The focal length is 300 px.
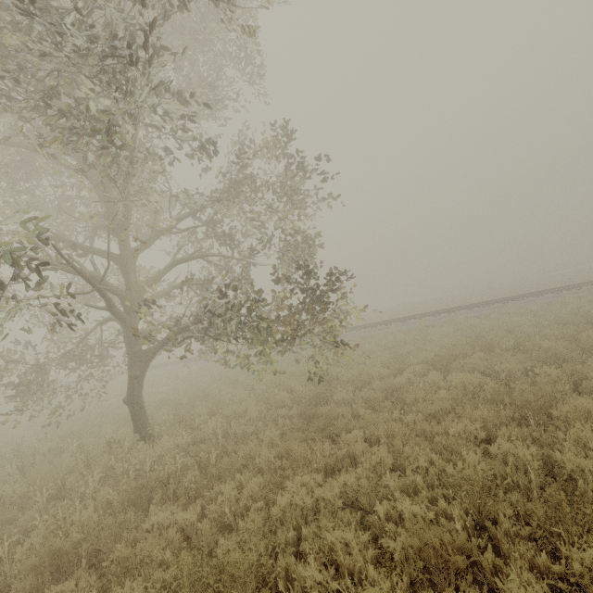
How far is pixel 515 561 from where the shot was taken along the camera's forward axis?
290 centimetres

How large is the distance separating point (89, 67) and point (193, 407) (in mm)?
10646

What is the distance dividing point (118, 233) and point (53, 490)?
263 inches

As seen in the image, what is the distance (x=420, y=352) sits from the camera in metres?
12.4

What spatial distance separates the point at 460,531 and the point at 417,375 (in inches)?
249

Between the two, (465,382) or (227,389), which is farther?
(227,389)

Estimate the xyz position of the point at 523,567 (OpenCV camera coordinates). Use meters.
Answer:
(2.15, 2.56, 2.80)

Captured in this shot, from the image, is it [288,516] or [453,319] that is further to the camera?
[453,319]

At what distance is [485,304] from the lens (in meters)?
20.3

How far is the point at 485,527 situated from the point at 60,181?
17687mm

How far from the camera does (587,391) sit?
626cm

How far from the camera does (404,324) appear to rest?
67.1 ft

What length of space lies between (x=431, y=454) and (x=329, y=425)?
2.29 m

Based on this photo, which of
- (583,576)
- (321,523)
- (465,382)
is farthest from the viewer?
(465,382)

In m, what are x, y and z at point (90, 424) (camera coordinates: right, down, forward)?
(-8.16, 5.08, 11.74)

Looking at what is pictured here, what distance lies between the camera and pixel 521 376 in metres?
7.92

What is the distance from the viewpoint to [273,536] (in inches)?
155

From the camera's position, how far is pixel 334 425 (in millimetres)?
7270

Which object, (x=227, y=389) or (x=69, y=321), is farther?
(x=227, y=389)

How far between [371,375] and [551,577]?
6807 millimetres

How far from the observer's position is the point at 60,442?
908 cm

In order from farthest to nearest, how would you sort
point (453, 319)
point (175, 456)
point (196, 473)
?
point (453, 319) → point (175, 456) → point (196, 473)

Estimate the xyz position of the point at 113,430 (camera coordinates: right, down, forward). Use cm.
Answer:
(-686, 502, 1112)
